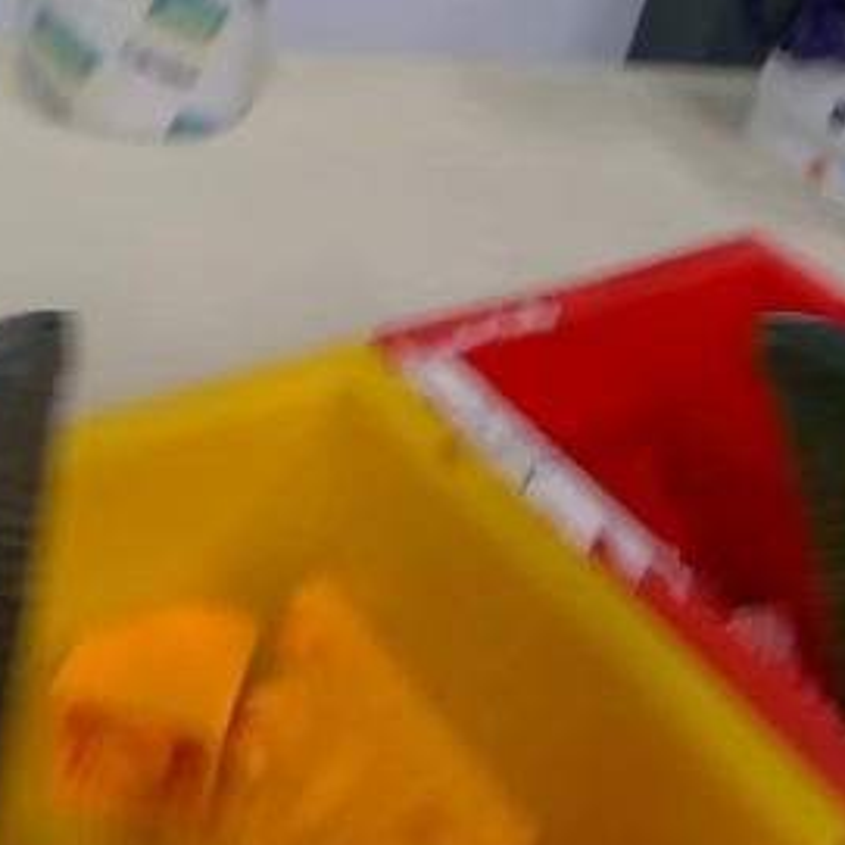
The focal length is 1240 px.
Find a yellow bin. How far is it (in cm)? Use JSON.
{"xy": [618, 712], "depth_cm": 19.0}
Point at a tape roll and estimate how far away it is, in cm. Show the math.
Location: (132, 57)
Opposite edges: (23, 13), (267, 48)
Span in pixels = sqrt((267 - 23)**2 + (48 - 13)**2) = 246 px
True span ~ 9.1 cm
Distance from the camera = focal length * true span / span in pixels = 1240 * 9.1 / 246 = 45.9 cm
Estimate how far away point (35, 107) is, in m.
0.462
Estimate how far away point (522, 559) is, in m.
0.204
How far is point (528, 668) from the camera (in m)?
0.204
